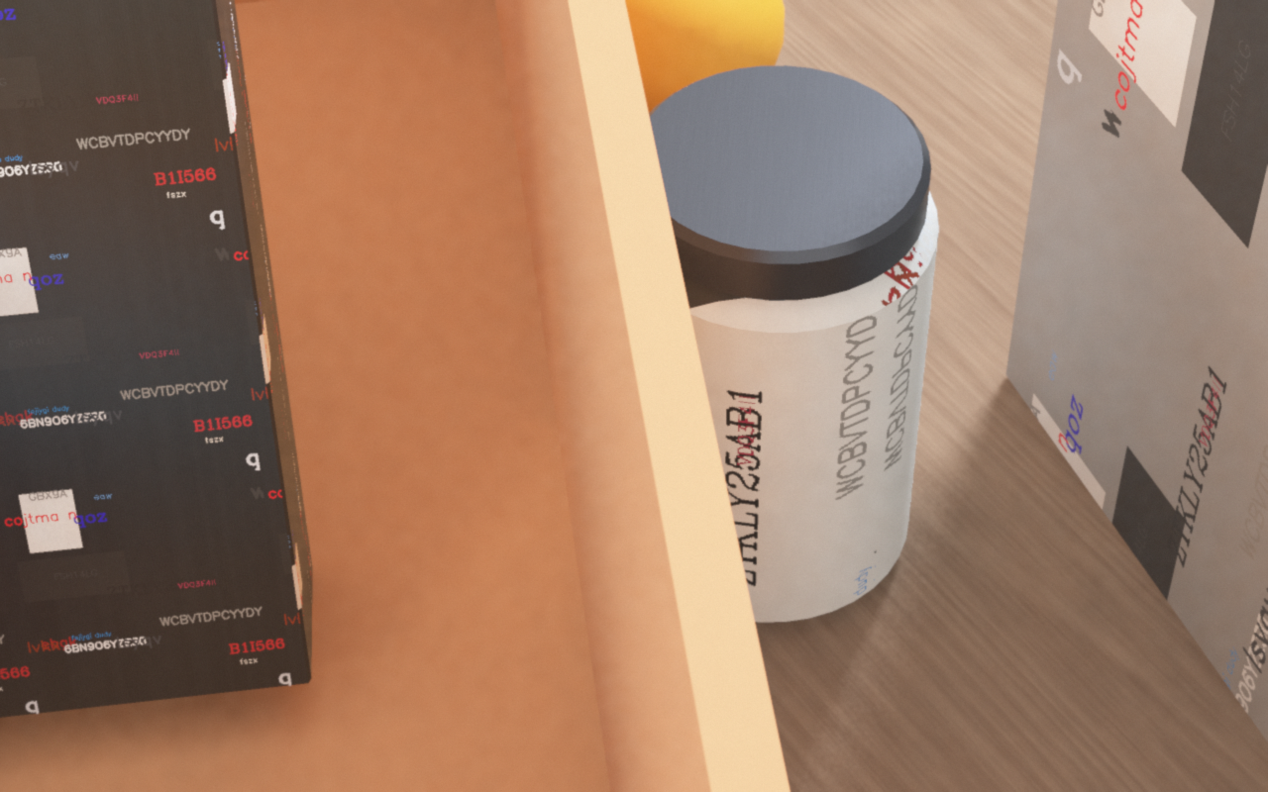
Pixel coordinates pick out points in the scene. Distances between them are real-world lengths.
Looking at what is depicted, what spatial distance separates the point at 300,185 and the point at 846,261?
0.257 m

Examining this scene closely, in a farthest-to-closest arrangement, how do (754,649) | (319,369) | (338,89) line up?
(338,89) → (319,369) → (754,649)

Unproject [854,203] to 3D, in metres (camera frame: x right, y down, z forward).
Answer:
(0.049, -0.043, 0.528)

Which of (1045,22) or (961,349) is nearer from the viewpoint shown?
(961,349)

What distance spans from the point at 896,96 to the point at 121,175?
0.318m

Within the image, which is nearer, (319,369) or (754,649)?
(754,649)

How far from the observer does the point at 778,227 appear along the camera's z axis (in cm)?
52.3

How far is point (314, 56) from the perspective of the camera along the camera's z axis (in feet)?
2.531

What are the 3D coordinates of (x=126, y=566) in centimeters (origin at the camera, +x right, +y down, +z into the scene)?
(-11.8, 4.0, 55.3)

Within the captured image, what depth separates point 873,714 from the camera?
1.934 feet

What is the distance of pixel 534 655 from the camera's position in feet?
1.968

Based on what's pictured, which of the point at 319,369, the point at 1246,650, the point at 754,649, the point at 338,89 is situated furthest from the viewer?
the point at 338,89

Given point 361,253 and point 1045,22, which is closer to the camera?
point 361,253

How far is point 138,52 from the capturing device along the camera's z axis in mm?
499

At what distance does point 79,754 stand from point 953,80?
354 mm

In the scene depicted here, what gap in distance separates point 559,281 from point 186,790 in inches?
6.00

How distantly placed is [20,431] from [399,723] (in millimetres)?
120

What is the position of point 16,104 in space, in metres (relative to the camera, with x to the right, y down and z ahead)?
(-0.130, -0.061, 0.500)

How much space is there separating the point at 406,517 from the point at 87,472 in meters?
0.113

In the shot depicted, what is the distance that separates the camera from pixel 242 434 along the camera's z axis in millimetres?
541

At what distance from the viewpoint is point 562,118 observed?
1.591ft

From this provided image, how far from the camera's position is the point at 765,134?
1.788 ft

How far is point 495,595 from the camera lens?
24.16 inches
